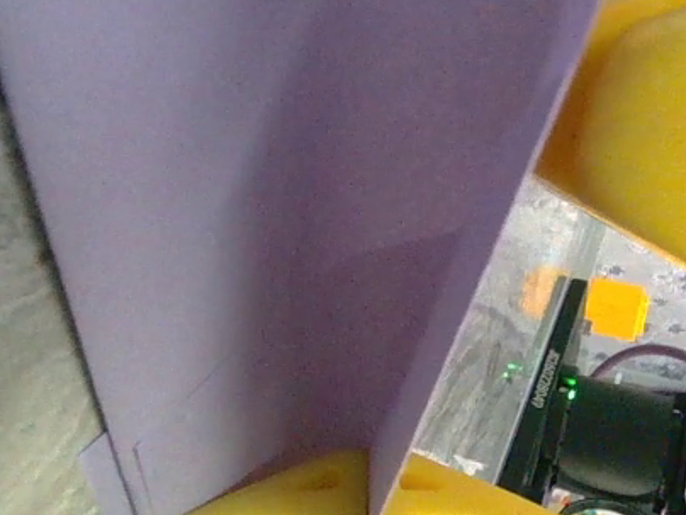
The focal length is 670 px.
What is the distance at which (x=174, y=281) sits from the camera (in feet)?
0.20

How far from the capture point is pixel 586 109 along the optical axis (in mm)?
55

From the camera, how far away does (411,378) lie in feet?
0.23

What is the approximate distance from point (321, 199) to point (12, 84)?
0.098ft

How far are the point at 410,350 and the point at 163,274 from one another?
0.086 ft

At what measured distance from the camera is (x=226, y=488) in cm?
7.9

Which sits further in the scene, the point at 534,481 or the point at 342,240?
the point at 534,481

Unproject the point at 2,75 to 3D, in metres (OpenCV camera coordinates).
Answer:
(-0.023, -0.012, 0.044)

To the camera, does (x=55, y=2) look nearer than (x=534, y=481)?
Yes

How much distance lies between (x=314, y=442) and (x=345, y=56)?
46mm

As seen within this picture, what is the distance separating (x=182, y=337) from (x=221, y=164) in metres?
0.02

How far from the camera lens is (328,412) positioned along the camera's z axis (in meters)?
0.08

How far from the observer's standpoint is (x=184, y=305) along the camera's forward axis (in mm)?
65

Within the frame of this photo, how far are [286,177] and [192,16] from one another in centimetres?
1.8

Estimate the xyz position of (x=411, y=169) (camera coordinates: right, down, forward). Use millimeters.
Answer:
(6, -8, 61)

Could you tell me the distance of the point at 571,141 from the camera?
0.06 m

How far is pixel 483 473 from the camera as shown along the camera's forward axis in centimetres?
25.5

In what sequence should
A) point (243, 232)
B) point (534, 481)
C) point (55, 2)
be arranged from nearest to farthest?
point (55, 2), point (243, 232), point (534, 481)

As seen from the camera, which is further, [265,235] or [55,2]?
[265,235]

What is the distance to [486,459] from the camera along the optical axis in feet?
0.84

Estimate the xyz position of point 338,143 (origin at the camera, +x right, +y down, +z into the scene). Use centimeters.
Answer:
(0.0, -1.1, 6.2)

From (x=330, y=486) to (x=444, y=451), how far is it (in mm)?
115

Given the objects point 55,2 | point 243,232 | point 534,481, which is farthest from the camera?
point 534,481
